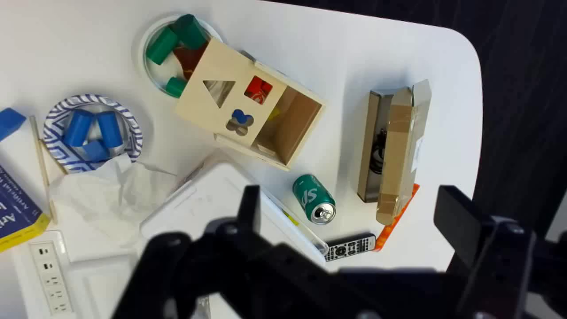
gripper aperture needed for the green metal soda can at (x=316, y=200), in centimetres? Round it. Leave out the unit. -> 6
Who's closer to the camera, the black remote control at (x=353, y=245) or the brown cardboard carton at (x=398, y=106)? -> brown cardboard carton
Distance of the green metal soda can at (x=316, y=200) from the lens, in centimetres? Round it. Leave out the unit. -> 65
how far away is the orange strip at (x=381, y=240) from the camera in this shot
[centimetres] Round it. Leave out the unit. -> 90
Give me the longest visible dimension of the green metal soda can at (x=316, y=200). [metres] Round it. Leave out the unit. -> 0.12
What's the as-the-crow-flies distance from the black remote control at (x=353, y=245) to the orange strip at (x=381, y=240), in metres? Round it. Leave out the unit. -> 0.09
